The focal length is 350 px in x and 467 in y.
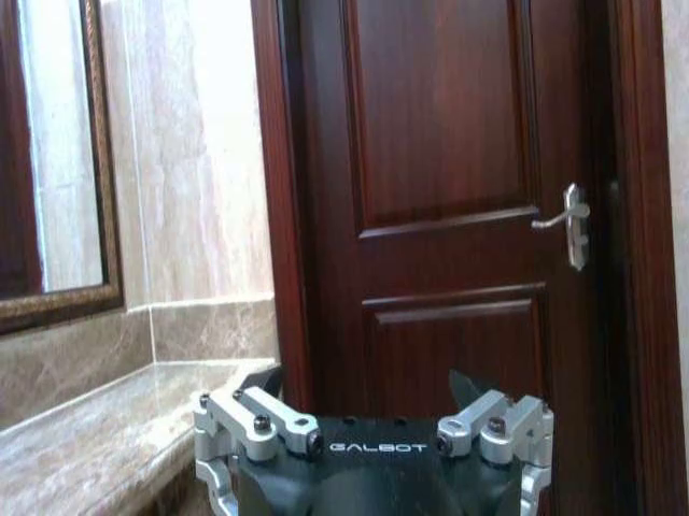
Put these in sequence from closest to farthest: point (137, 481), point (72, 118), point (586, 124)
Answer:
point (137, 481)
point (586, 124)
point (72, 118)

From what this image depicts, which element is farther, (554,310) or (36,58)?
(36,58)

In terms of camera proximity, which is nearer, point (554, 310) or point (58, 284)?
point (554, 310)

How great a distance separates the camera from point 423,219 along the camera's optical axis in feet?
3.01

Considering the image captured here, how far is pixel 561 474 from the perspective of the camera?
0.87 m

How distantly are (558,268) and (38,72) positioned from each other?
149.7cm

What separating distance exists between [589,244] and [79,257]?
1340mm

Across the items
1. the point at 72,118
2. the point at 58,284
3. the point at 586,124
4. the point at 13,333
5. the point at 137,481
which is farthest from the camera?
the point at 58,284

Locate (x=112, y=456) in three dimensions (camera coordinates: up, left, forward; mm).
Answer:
(-213, 340, 497)

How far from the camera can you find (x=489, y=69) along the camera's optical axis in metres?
0.86

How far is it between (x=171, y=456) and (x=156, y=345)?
0.52 meters

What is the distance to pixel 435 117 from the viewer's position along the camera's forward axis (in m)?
0.90

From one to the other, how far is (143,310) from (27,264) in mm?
426

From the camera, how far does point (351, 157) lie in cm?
95.4

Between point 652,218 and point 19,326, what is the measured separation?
3.952 feet

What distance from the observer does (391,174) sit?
0.93m

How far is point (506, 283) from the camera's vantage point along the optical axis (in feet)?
2.87

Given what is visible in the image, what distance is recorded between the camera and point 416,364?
3.076ft

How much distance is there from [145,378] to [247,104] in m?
0.58

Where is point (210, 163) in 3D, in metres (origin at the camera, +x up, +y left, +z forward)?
(0.201, 0.395, 0.993)

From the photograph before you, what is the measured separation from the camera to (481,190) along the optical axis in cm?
87.9

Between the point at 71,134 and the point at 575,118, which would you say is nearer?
the point at 575,118

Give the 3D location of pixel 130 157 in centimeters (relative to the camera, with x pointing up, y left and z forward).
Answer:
(20.9, 60.6, 96.6)
